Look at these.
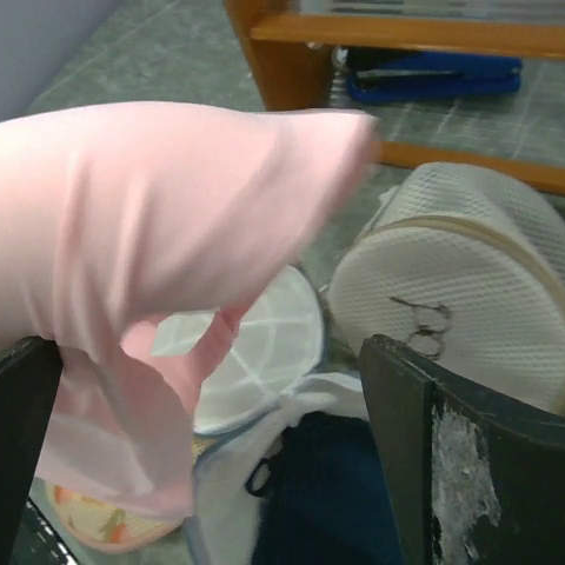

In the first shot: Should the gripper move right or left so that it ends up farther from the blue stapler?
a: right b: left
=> b: left
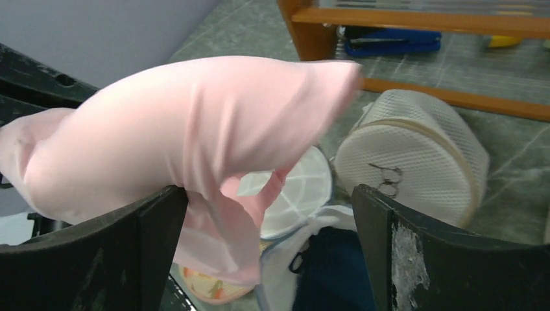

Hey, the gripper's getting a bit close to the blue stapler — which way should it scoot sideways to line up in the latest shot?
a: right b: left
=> a: right
